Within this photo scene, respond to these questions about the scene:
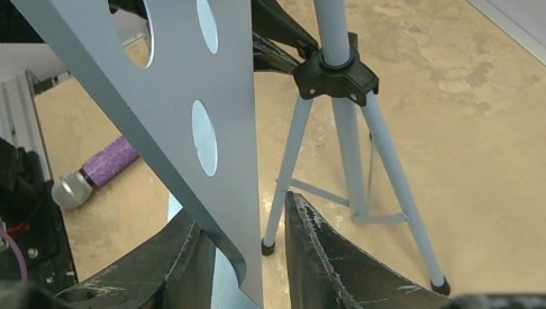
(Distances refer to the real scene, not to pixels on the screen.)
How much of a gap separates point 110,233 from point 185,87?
0.62 metres

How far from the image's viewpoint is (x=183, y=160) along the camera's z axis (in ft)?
0.34

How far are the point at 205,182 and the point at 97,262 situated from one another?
614 mm

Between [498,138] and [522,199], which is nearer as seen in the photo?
[522,199]

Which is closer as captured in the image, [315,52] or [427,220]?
[315,52]

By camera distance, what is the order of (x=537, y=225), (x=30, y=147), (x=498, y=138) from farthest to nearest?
(x=30, y=147)
(x=498, y=138)
(x=537, y=225)

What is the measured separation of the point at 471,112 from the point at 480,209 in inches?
5.58

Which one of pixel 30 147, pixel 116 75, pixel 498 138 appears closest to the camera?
pixel 116 75

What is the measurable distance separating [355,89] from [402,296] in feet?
0.99

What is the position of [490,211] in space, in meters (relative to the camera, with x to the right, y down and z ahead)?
(0.262, 0.069, 0.601)

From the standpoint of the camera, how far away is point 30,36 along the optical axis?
41.4 cm

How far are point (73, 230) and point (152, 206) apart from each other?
0.12 meters

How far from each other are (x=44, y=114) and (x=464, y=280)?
70.4 centimetres

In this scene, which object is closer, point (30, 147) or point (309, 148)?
point (309, 148)

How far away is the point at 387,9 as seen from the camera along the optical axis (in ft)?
2.61

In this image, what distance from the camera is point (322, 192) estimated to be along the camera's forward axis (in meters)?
0.65

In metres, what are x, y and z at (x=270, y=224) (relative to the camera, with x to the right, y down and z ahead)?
(-0.005, 0.087, 0.618)

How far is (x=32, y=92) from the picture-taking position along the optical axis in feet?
2.85

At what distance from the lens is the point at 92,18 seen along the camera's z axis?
7.7 centimetres

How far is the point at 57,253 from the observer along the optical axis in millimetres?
681

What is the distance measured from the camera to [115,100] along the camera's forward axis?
3.24 inches

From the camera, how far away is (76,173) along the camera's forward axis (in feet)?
2.29

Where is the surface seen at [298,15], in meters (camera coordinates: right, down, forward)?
(0.042, -0.237, 0.828)
